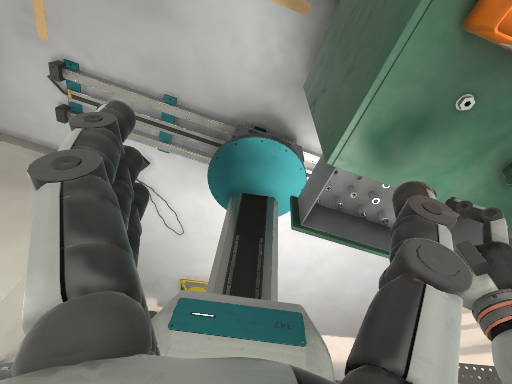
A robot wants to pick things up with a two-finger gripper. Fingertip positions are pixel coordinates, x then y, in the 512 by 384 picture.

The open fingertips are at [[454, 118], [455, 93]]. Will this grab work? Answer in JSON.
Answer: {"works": false, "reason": "slips"}

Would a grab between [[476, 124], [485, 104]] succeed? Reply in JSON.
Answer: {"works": false, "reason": "misses"}

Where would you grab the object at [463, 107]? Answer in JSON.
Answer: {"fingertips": [[454, 119], [476, 85]]}

